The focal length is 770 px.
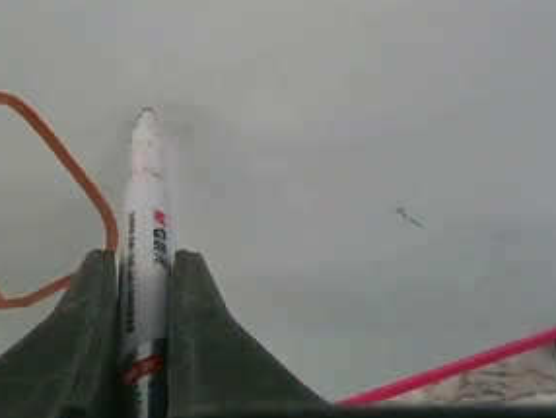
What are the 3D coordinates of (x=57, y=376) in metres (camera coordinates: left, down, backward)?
(0.024, 0.019, -0.083)

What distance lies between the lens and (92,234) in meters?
0.209

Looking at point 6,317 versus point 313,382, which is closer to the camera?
point 6,317

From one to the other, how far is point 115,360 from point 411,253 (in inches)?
6.14

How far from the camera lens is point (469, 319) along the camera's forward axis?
10.02 inches

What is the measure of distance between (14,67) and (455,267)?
14.3 centimetres

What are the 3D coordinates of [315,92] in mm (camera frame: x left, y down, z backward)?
(-9, -30, -200)

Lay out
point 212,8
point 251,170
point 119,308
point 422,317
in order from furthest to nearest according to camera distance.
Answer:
point 422,317 → point 251,170 → point 212,8 → point 119,308

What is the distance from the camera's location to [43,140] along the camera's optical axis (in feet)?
0.628

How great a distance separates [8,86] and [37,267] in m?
0.056

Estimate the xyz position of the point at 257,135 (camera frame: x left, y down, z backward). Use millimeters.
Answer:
(6, -20, -203)

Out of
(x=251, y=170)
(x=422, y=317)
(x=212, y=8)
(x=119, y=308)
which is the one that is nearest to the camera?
(x=119, y=308)

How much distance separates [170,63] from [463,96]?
0.079m

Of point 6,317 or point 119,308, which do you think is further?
point 6,317

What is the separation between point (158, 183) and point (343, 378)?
124 mm

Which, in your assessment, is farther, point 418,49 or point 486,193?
point 486,193

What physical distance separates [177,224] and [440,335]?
0.319 ft

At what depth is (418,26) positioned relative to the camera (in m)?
0.196

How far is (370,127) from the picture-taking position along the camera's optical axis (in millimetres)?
209

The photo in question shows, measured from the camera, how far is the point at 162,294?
0.115m

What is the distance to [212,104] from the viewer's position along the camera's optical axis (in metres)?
0.196

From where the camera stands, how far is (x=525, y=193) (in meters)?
0.232

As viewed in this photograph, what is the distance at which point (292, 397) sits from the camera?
82 millimetres
